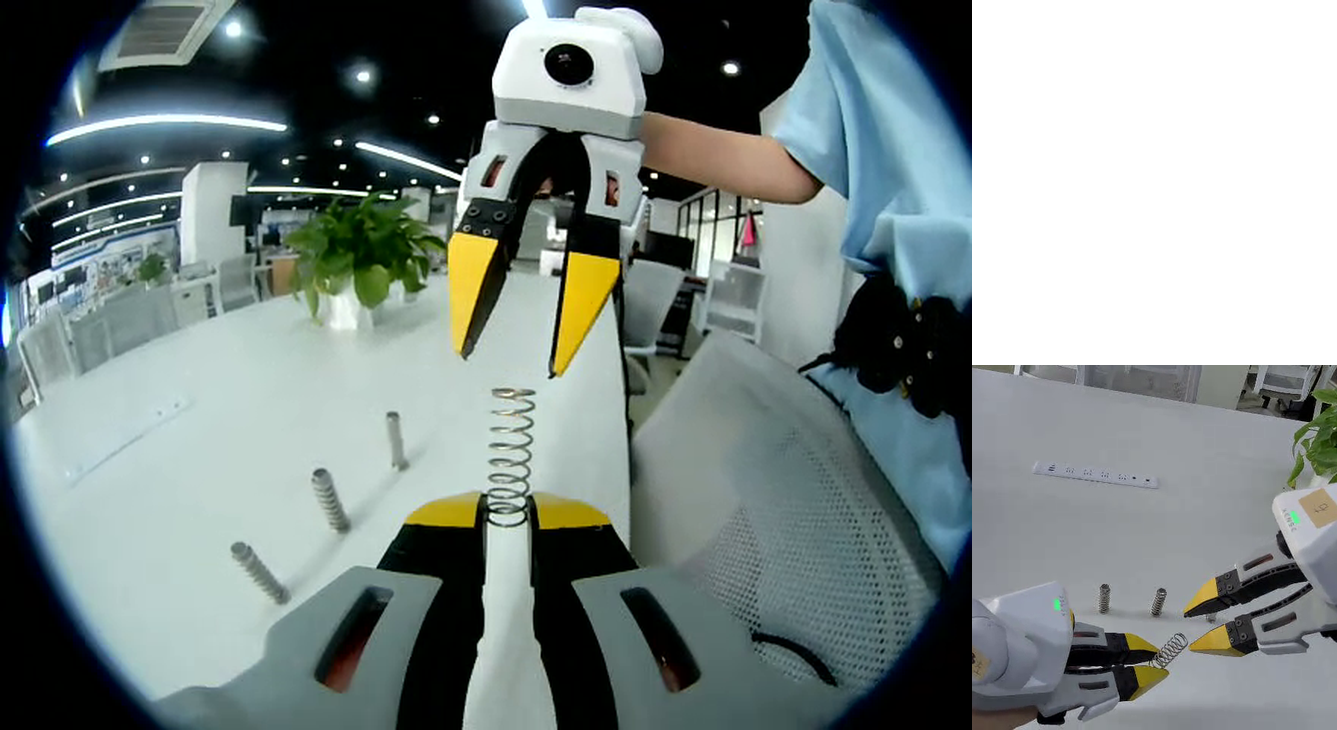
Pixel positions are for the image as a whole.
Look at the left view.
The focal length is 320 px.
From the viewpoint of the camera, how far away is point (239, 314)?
77.9cm

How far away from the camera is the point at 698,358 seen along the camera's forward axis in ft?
0.922

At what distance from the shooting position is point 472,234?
4.86 inches

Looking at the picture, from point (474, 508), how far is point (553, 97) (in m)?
0.175

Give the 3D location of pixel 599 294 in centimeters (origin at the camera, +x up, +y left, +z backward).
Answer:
(2.1, -3.6, -11.0)

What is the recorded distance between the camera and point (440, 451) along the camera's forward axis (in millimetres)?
305

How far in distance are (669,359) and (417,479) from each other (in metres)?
2.784

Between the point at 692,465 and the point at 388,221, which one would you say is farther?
the point at 388,221

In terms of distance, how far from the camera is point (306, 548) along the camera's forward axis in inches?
6.84

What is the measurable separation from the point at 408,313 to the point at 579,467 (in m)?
0.652

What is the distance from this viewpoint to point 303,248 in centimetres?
59.6

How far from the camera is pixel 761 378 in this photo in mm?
191

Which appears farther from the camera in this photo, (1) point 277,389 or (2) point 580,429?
(1) point 277,389

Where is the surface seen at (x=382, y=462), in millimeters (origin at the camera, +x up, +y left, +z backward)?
(-103, 113, -282)

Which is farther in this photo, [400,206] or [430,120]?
[430,120]

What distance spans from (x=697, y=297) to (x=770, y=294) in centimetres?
64.6

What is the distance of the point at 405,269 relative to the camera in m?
0.664
